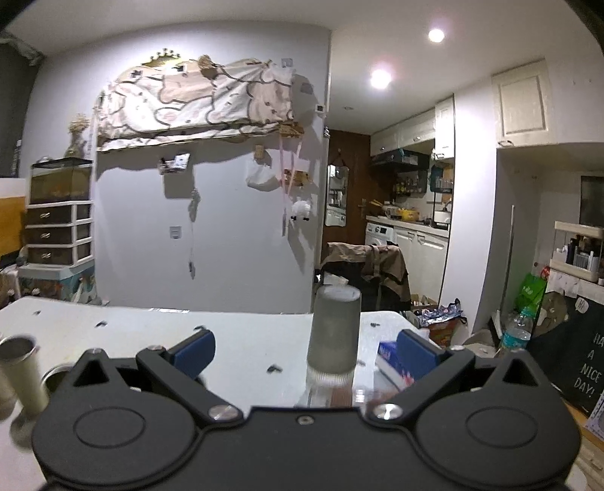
Q: Can you tell me whether the spot at (359, 105) or the spot at (235, 304) is closer to the camera?
A: the spot at (235, 304)
Q: Can you tell me whether the spot at (474, 274) or the spot at (148, 253) is closer to the camera?
A: the spot at (148, 253)
Q: Can you tell me whether the spot at (543, 318) or the spot at (340, 362) is closer to the camera?
A: the spot at (340, 362)
Q: What distance is there between the spot at (311, 22) and the spot at (148, 253)? (Unit: mm)
A: 1396 mm
Q: What depth does the camera see the spot at (311, 22) at? (Unit: mm)
A: 1025 mm
Q: Give me the direct distance from the spot at (235, 304) to the spot at (474, 274). (Unit: mm)
A: 1418 mm
